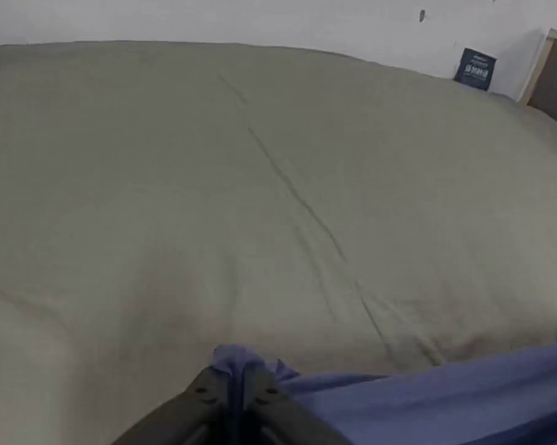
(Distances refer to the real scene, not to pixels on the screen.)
Next, the distance between the spot at [5, 421] and the spot at [21, 109].
Answer: Around 516mm.
Which is the more distant of the spot at [21, 109] and the spot at [5, 421]?
Answer: The spot at [21, 109].
distance camera the spot at [113, 110]
Answer: Around 499mm.
Camera-to-spot at [89, 14] range?
Answer: Around 792mm.
need distance the spot at [6, 220] to the spot at [113, 110]
Answer: Around 272mm.
